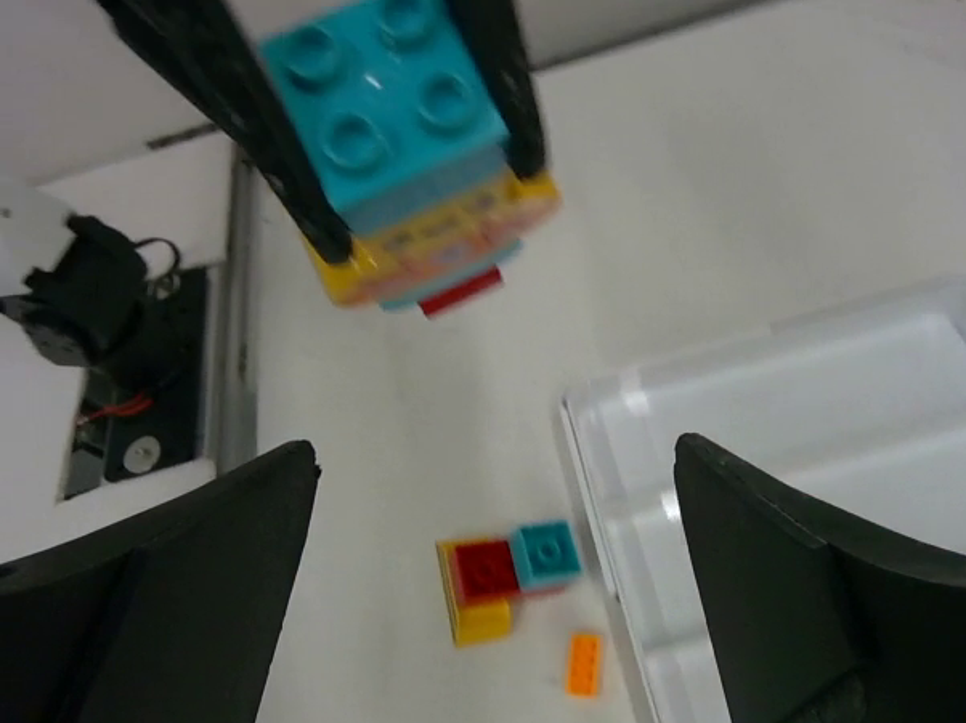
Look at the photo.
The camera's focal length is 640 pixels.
does the tool need to go right to center on the shallow white plastic tray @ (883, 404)
(a) Yes
(b) No
a
Tell me the distance from the camera to the shallow white plastic tray.
(a) 16cm
(b) 39cm
(c) 25cm
b
Horizontal alignment with the yellow brick @ (478, 622) requires moving which way, left or right?
(a) right
(b) left
b
